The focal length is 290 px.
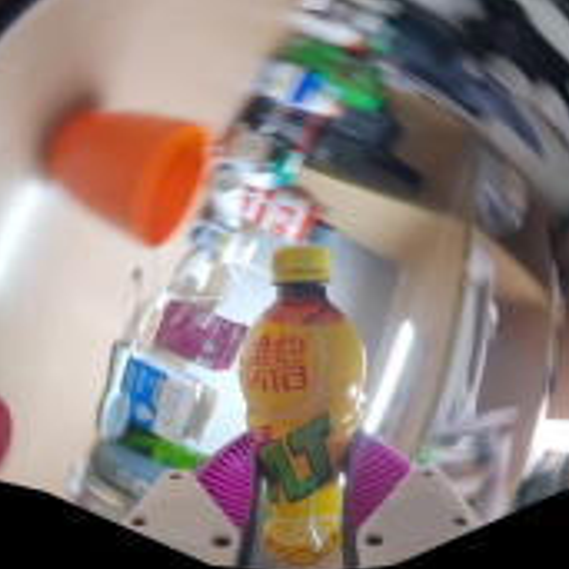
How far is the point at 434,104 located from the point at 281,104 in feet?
1.562

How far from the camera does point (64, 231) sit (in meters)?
0.173

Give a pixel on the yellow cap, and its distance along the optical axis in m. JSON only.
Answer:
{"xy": [301, 267], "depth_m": 0.116}

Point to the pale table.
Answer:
[31,307]

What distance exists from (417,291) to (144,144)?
1.911 feet

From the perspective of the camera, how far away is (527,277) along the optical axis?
19.06 inches

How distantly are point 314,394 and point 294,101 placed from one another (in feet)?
1.431

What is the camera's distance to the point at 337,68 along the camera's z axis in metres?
0.363

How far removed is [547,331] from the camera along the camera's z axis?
474 mm

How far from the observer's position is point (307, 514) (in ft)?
0.332

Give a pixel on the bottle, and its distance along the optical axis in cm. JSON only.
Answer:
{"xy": [297, 390], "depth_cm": 10.2}

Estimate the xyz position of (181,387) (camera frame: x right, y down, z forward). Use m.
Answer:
(-0.165, 0.158, 0.417)

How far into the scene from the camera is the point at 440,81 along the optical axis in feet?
1.507

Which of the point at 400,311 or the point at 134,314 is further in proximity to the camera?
the point at 400,311

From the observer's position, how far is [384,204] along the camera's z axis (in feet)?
1.810

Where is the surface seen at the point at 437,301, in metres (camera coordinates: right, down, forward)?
(0.278, 0.026, 0.479)

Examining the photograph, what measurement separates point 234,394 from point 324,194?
20.43 inches

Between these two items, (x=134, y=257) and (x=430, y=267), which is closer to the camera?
(x=134, y=257)

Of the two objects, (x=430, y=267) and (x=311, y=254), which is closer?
(x=311, y=254)

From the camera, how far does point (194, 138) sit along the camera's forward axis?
0.485 ft
